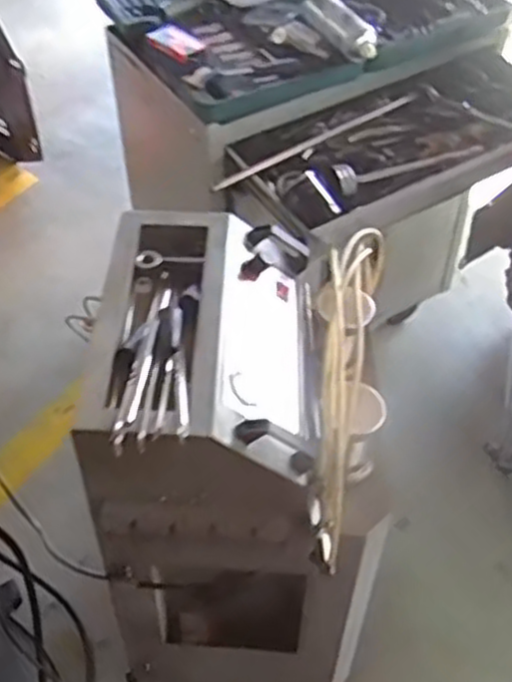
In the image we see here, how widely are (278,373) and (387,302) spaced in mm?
1169

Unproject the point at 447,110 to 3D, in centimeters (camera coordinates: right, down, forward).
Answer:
(36.7, -44.6, 147.3)

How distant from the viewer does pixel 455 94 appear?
1.55 m

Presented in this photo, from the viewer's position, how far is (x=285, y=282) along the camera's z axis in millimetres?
1190

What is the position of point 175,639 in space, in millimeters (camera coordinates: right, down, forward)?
(-149, 530, 1443)

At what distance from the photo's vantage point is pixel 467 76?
1552 mm

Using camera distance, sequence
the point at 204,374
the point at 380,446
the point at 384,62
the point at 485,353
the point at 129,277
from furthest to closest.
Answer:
the point at 485,353 → the point at 380,446 → the point at 384,62 → the point at 129,277 → the point at 204,374

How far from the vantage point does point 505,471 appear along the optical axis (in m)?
1.96

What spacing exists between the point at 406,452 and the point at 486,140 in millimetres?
851

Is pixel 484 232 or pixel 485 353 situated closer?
pixel 484 232

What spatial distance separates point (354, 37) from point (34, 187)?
1.73m

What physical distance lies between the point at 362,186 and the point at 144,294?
1.521 ft

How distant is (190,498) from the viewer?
39.01 inches

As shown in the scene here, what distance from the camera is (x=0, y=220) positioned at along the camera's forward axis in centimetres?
262.2

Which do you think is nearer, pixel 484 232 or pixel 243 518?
pixel 243 518

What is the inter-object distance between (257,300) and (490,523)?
1.11m

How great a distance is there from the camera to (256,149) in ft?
4.65

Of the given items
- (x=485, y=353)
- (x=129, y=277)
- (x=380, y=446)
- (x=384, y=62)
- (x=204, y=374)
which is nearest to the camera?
(x=204, y=374)

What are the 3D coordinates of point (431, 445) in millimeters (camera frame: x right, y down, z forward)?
(424, 246, 1969)

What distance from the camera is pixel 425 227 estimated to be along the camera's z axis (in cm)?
197.5

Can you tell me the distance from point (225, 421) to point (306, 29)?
0.84 meters

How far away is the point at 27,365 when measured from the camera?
7.320 ft

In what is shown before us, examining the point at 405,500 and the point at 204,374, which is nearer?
the point at 204,374
